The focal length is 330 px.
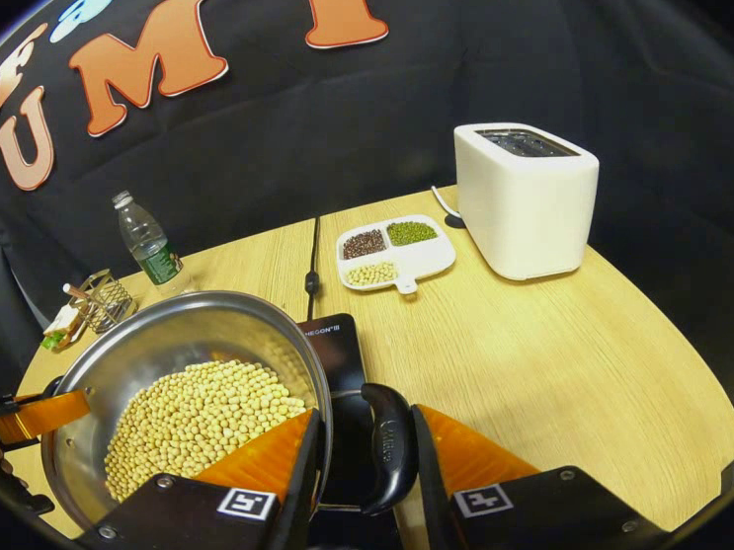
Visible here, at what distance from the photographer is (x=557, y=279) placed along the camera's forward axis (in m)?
0.325

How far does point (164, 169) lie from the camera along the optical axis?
1.831ft

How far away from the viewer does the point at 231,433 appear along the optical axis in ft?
0.565

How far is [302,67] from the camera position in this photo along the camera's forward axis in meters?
0.479

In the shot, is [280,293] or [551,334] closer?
[551,334]

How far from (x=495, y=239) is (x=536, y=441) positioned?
9.19 inches

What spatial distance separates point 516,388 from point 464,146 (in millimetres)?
308

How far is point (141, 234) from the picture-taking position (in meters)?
0.386

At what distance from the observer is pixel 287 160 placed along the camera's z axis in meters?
0.603

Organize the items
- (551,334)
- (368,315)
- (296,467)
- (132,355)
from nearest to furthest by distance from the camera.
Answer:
(296,467) → (132,355) → (551,334) → (368,315)

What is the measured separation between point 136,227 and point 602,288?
24.73 inches

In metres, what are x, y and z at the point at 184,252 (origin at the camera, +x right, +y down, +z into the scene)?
(-0.454, -0.064, 0.697)

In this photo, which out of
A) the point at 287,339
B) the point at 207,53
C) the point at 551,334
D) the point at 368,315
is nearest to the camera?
the point at 287,339

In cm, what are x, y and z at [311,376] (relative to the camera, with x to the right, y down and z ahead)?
(-2.8, 6.0, 15.5)

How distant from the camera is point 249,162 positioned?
0.590 m

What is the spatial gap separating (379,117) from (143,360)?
0.610m

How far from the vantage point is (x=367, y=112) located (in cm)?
55.9

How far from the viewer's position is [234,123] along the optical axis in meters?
0.531

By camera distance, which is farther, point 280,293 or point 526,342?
point 280,293

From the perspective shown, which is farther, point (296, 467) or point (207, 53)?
point (207, 53)

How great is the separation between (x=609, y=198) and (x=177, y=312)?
2.954 feet

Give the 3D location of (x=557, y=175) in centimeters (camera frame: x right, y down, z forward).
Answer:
(17.3, -10.2, 23.7)

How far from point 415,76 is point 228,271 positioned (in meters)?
0.564
